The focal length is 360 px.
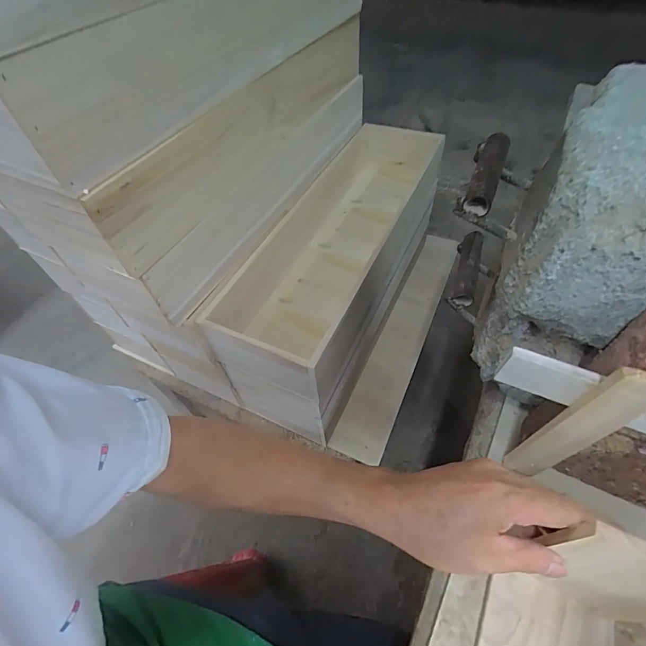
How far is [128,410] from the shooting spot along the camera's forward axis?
29.0 cm

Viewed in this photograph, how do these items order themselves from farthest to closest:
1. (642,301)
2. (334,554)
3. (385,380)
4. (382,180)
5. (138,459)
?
(334,554) > (382,180) > (385,380) > (138,459) > (642,301)

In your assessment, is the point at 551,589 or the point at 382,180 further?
the point at 382,180

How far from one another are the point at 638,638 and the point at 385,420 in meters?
0.39

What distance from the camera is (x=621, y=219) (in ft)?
0.66

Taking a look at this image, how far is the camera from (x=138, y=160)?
1.051 ft

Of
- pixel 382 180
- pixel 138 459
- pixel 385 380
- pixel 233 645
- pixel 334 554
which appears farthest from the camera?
pixel 334 554

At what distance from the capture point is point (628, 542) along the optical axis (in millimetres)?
184

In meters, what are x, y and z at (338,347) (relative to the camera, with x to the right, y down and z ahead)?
(0.020, 0.031, 0.459)

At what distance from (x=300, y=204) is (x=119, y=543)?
95.0cm

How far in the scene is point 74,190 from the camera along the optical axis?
0.29 metres

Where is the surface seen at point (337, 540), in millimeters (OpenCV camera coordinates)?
(35, 548, 907)

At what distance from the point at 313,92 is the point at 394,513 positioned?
22.02 inches

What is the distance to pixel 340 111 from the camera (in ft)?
2.00

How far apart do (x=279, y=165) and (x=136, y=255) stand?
26.4 centimetres

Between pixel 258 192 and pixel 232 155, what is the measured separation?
0.08 metres

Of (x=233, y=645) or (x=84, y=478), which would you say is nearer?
(x=84, y=478)

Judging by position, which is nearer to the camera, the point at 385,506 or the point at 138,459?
the point at 385,506

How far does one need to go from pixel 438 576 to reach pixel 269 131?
0.53m

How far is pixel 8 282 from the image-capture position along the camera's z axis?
5.468ft

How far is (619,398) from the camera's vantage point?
214 mm

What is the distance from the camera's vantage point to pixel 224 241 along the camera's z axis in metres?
0.46

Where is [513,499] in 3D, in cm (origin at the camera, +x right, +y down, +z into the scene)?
(11.3, 10.5, 21.3)
